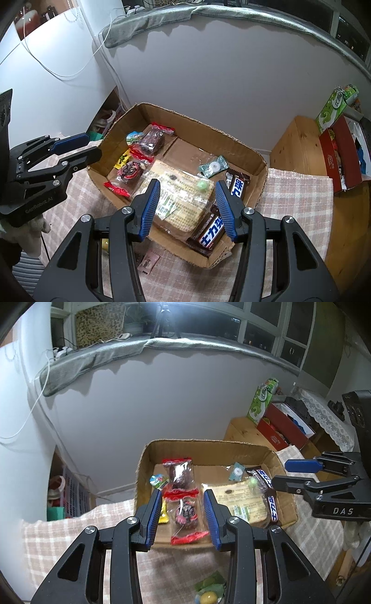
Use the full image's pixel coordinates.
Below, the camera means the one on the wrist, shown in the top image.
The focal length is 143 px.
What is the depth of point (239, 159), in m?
0.21
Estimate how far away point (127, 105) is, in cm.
79.8
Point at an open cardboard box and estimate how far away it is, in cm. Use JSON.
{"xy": [260, 158], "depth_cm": 18.1}
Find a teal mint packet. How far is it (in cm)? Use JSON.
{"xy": [213, 166], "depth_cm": 22.9}
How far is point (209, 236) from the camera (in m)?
0.17
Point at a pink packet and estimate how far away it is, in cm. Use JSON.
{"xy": [148, 261], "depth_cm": 17.2}
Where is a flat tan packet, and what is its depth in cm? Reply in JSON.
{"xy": [183, 197], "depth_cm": 18.7}
